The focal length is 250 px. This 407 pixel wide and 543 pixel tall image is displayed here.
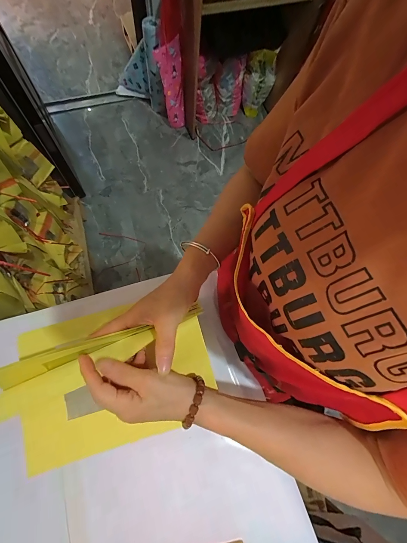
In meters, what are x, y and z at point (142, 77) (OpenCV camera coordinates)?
(-0.440, -1.374, 1.754)

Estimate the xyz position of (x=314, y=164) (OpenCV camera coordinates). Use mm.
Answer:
(80, -78, 188)

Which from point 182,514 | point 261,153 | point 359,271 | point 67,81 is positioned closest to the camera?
point 359,271

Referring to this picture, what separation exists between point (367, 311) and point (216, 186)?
157.8cm

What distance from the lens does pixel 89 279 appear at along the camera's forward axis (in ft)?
4.124

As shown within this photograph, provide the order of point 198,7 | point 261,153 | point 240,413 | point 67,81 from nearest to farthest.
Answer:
1. point 240,413
2. point 261,153
3. point 198,7
4. point 67,81

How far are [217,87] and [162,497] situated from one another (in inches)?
80.75

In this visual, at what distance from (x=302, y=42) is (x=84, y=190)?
1.507 metres

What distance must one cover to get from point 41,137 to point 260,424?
1.383 metres

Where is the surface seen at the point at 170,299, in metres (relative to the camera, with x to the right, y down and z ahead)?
(-0.037, 0.030, 0.270)

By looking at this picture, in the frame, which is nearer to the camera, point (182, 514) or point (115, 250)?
point (182, 514)

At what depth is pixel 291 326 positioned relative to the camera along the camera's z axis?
0.204 m

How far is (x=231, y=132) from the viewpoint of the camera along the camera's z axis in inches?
72.62

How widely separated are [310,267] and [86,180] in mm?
1624

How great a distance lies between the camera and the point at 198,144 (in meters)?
1.748

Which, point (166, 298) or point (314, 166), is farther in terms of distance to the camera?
point (166, 298)

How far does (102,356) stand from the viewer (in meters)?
0.275

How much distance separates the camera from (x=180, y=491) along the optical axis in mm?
648

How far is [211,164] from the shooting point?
5.659ft

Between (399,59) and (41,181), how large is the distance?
47.70 inches

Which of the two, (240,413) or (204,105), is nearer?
(240,413)

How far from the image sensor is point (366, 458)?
9.68 inches

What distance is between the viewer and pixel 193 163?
1.699 meters
